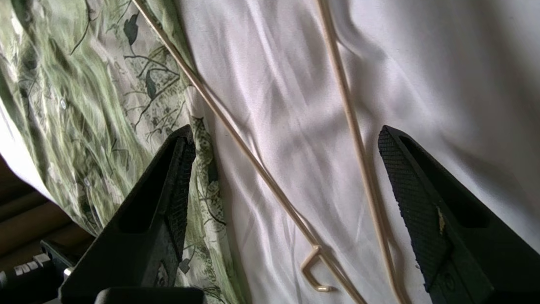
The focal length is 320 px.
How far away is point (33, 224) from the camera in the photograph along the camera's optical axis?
1324 mm

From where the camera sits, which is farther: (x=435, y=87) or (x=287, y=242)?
(x=287, y=242)

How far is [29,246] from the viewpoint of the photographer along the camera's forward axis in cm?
131.7

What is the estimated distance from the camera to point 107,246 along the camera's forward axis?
0.068 m

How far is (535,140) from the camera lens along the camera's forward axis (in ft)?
0.358

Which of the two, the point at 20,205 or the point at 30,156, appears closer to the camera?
the point at 30,156

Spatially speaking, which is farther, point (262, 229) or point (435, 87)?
point (262, 229)

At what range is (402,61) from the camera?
127 mm

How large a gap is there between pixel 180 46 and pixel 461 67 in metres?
0.164

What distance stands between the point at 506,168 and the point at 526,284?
0.070m

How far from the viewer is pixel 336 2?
135 millimetres

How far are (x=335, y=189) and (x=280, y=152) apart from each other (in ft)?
0.128

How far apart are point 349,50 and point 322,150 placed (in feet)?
0.174

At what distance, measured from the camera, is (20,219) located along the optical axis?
131.7cm

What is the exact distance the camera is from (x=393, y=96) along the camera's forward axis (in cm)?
13.4

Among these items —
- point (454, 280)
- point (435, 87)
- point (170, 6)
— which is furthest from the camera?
point (170, 6)

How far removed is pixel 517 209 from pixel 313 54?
10.4 centimetres

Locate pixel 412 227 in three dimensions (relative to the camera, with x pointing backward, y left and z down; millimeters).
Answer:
(-97, -44, 23)

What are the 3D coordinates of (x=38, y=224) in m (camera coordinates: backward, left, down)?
(-1.338, 1.000, 0.312)

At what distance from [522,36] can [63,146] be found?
1.650 feet

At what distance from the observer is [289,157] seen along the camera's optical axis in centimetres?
18.4

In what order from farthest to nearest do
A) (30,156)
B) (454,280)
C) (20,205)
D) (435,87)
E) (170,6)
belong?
(20,205), (30,156), (170,6), (435,87), (454,280)

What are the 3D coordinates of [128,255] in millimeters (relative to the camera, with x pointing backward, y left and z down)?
(-67, 30, 22)
